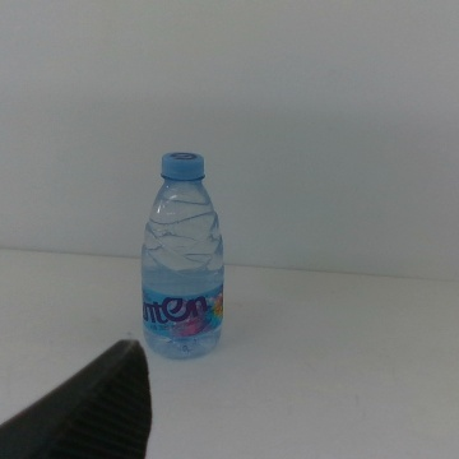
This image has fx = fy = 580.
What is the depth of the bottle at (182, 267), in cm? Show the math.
Real size ≈ 16.5 cm
Opposite edges: (182, 153), (182, 357)
Apparent size = 357 − 153 = 204 px
Distance = focal length × real size / apparent size = 580 × 16.5 / 204 = 46.9 cm
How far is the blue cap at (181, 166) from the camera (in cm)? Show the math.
Real size ≈ 3.0 cm
Opposite edges: (162, 166), (203, 166)
Apparent size = 203 − 162 = 41 px
Distance = focal length × real size / apparent size = 580 × 3.0 / 41 = 42.4 cm
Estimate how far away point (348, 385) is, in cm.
45.7
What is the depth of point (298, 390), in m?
0.446
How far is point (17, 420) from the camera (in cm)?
8.5
